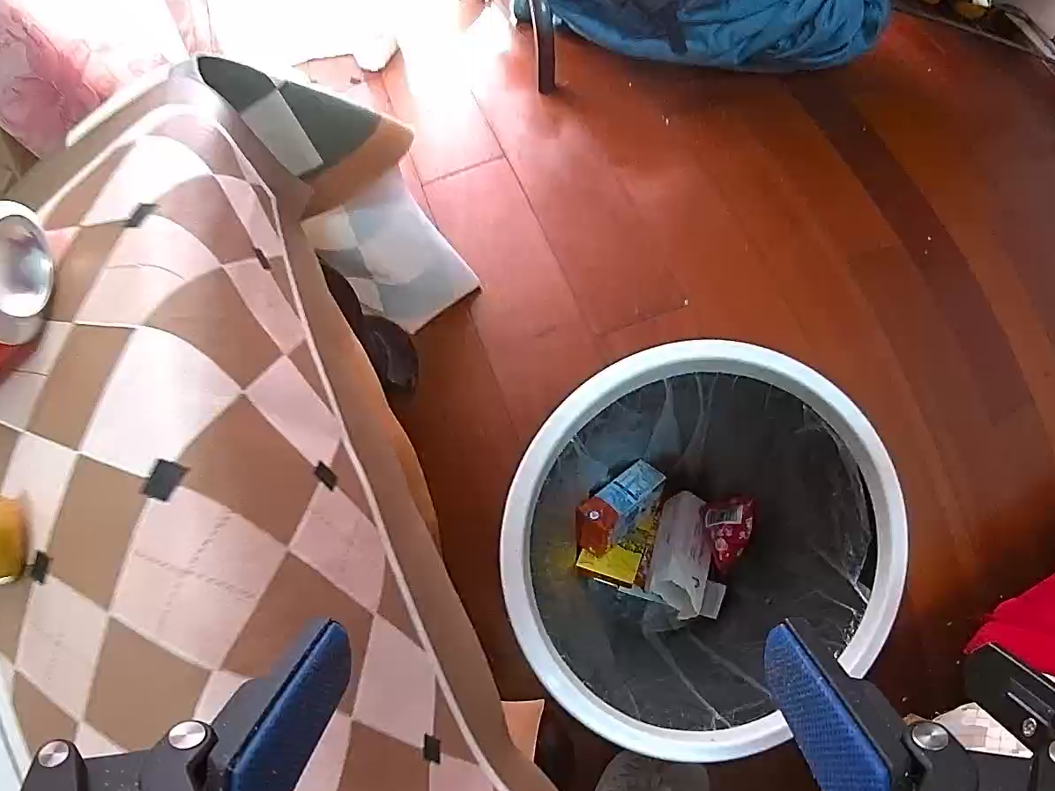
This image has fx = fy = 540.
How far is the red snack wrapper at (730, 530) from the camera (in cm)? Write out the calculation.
Actual span ≈ 6.6 cm
Edge pixels: (730, 498), (730, 571)
Span in the image = 571 - 498 = 73 px
Depth = focal length · actual span / span in the image = 540 · 6.6 / 73 = 48.8 cm
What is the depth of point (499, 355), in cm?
60.1
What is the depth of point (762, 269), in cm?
60.3
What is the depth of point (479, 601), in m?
0.559
